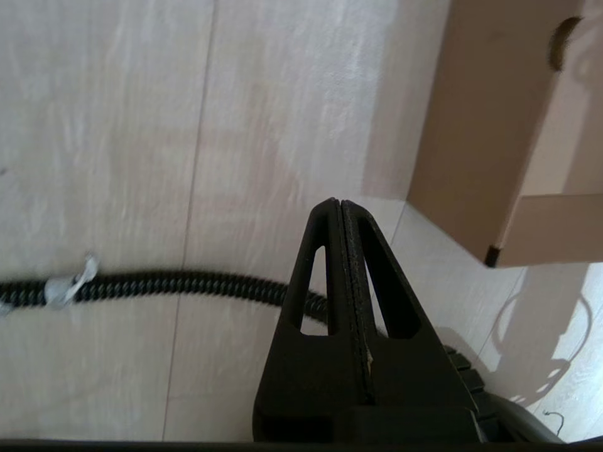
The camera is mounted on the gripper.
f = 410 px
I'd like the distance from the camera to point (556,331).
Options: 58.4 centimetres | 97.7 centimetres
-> 58.4 centimetres
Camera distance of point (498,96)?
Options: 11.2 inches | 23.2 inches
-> 11.2 inches
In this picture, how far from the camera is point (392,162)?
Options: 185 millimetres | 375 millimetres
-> 375 millimetres
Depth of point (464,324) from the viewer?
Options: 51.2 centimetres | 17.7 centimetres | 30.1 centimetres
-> 51.2 centimetres
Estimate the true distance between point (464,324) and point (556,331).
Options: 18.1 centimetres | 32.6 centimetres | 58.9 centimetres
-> 18.1 centimetres
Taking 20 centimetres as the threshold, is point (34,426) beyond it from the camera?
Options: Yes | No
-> Yes
